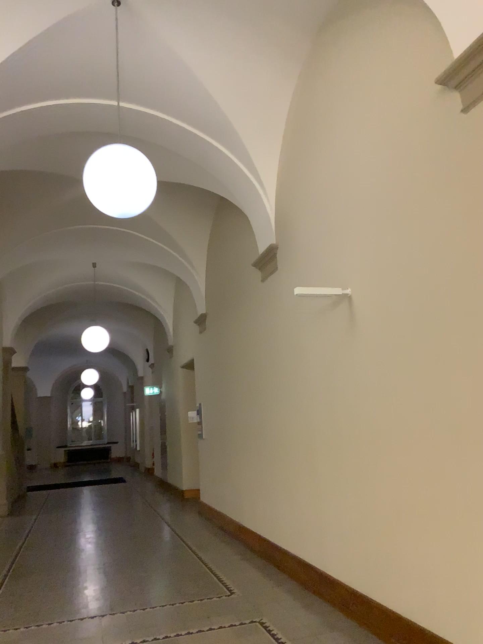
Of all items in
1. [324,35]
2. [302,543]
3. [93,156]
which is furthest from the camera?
[302,543]

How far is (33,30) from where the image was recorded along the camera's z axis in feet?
13.5

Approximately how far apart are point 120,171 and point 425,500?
280 cm

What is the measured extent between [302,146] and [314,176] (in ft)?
1.44

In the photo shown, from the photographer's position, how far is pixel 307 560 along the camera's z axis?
4660 mm

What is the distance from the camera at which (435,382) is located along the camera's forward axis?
3.08 meters

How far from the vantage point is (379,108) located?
361cm

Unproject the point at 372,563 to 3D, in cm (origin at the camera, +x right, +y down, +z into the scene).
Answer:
(92, 174, 374)

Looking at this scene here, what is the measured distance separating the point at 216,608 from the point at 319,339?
232 cm

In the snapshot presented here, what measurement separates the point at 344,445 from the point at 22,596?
3.05m

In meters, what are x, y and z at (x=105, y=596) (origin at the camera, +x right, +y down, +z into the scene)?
(-1.15, 2.40, 4.57)

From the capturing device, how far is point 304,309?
192 inches

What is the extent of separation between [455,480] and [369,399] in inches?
38.1

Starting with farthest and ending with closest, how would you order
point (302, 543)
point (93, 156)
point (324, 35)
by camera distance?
point (302, 543)
point (324, 35)
point (93, 156)

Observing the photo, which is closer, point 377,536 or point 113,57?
point 377,536

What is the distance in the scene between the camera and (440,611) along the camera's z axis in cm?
302

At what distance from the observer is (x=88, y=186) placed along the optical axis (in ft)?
11.7

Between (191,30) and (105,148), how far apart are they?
1566 mm

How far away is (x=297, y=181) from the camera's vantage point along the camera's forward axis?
4984mm

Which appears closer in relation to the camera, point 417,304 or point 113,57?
point 417,304

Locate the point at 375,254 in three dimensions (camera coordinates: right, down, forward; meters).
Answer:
(0.93, -0.42, 3.71)

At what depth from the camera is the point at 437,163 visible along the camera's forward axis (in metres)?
3.03

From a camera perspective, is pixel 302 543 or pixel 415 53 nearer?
pixel 415 53
